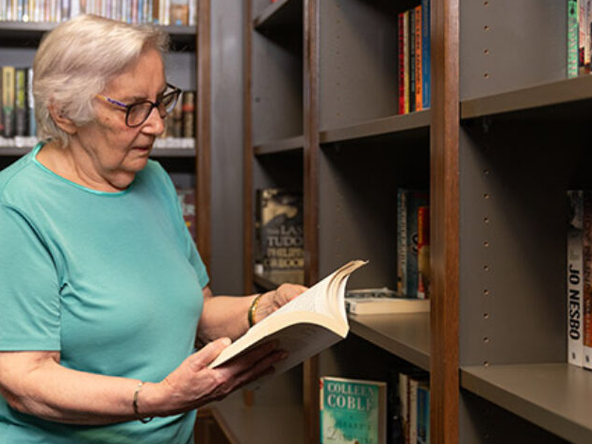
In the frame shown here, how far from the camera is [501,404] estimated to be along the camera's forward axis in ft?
3.65

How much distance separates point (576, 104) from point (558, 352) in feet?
1.34

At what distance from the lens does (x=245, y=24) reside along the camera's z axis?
10.4 feet

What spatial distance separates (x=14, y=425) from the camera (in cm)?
161

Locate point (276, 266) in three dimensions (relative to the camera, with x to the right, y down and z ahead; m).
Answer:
(-0.05, 0.12, 2.62)

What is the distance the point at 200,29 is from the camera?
3103mm

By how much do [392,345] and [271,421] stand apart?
1.25m

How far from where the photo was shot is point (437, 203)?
1.27 metres

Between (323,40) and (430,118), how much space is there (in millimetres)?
752

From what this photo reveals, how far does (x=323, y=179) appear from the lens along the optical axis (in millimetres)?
2032

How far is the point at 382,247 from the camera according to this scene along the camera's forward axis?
209cm

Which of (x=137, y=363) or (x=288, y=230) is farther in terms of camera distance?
(x=288, y=230)

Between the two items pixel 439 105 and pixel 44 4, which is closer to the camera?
pixel 439 105

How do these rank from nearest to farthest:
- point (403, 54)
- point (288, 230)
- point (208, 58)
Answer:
point (403, 54) → point (288, 230) → point (208, 58)

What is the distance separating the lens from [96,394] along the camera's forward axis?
1.46 metres

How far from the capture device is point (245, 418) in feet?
9.07

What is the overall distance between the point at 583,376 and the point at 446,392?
18 cm

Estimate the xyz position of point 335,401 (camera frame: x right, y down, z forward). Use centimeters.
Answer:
(8, 39, 200)

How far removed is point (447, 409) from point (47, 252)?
2.36 feet

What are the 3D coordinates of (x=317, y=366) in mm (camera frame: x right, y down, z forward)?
(47, 322, 2071)

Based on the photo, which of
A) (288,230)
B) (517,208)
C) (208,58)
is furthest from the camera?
(208,58)

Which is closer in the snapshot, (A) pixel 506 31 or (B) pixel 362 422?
(A) pixel 506 31

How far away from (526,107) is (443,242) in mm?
246
